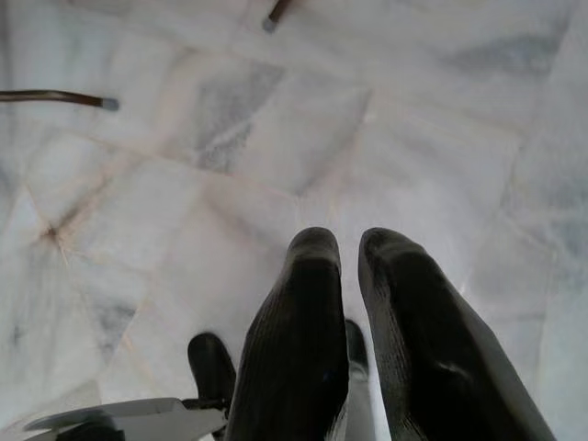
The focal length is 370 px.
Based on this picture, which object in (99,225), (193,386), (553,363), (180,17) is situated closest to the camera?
(553,363)

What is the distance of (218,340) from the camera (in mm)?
652

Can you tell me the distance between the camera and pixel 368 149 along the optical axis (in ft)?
2.175

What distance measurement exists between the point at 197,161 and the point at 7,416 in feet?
1.959

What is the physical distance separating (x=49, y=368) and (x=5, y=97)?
0.529 metres

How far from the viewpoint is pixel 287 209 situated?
0.672 meters

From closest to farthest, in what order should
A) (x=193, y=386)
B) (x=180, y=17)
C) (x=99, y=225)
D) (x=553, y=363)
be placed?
1. (x=553, y=363)
2. (x=193, y=386)
3. (x=99, y=225)
4. (x=180, y=17)

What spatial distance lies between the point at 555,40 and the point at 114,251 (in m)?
0.884

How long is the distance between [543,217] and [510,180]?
2.99 inches

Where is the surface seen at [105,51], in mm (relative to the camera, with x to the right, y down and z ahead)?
(-432, -370, 839)

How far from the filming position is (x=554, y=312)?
566 mm

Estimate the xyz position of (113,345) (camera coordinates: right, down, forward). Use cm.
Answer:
(-33.9, 24.3, 68.7)

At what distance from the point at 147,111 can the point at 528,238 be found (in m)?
0.760

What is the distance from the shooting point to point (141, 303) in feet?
2.269

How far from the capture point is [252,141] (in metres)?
0.711

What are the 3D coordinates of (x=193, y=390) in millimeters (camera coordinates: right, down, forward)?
(-179, 305, 646)

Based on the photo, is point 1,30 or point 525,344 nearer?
point 525,344

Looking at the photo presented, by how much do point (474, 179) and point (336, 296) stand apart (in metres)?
0.629

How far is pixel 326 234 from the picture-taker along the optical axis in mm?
93

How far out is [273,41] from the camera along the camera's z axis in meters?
0.756

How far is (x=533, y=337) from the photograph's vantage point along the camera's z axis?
22.25 inches

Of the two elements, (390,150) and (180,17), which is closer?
(390,150)

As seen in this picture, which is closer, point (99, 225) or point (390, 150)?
point (390, 150)
